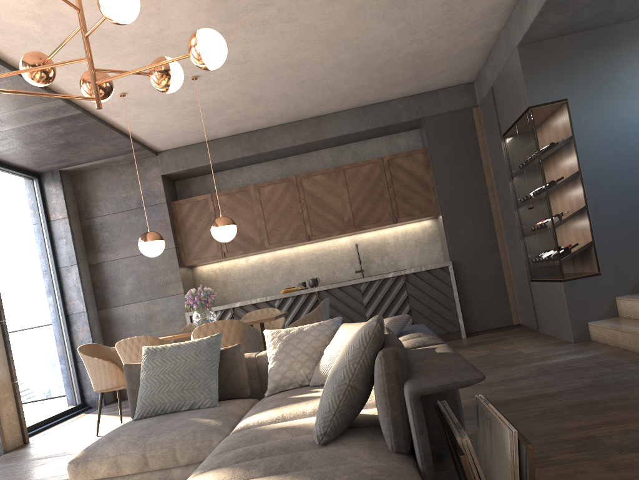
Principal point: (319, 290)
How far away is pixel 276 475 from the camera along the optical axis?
173 cm

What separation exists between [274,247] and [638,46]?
4.39 metres

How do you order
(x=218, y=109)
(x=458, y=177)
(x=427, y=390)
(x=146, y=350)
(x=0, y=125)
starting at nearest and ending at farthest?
(x=427, y=390), (x=146, y=350), (x=0, y=125), (x=218, y=109), (x=458, y=177)

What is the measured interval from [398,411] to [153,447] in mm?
1434

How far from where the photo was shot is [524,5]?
4656 millimetres

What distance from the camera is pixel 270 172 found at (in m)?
7.47

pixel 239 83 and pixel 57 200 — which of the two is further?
pixel 57 200

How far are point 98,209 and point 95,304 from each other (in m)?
1.24

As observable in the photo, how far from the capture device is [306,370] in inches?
127

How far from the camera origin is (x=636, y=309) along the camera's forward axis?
4.64 m

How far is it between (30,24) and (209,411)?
9.48ft

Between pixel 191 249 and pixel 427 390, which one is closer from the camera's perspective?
pixel 427 390

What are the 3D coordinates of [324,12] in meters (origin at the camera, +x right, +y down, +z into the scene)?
(0.04, -2.19, 4.35)

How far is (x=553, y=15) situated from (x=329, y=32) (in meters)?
1.84

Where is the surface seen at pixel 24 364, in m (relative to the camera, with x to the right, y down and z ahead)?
(-3.20, 0.80, 5.98)

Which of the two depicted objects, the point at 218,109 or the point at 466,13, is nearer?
the point at 466,13

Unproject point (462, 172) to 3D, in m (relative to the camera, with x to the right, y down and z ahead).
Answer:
(1.75, -1.44, 6.75)

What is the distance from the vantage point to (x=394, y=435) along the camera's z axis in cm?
183

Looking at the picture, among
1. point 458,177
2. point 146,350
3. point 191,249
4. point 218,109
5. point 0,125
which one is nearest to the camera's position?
point 146,350

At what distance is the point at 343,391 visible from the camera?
198 centimetres

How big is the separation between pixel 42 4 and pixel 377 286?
14.7ft

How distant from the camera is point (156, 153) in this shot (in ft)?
23.3

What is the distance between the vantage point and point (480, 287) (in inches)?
266
